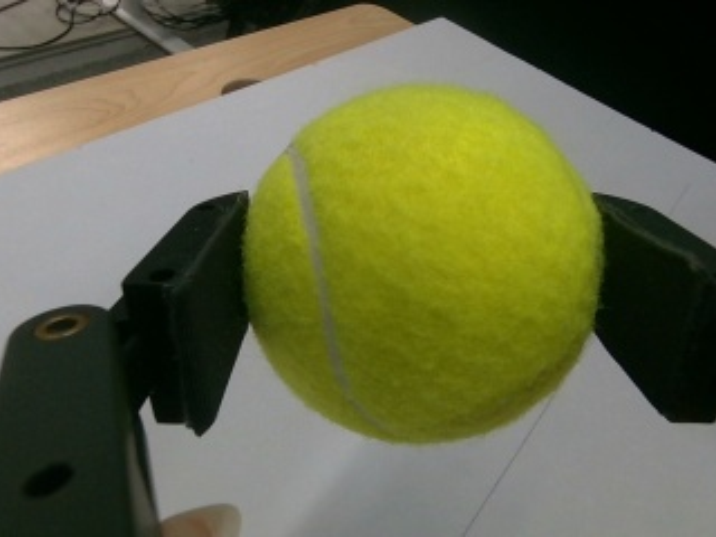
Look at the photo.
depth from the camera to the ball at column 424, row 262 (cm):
6
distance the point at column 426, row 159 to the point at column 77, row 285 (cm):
23
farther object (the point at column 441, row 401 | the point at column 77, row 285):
point at column 77, row 285
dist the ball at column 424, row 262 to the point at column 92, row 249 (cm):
24
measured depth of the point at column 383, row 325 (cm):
6
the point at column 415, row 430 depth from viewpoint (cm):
7
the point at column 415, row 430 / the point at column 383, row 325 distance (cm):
2
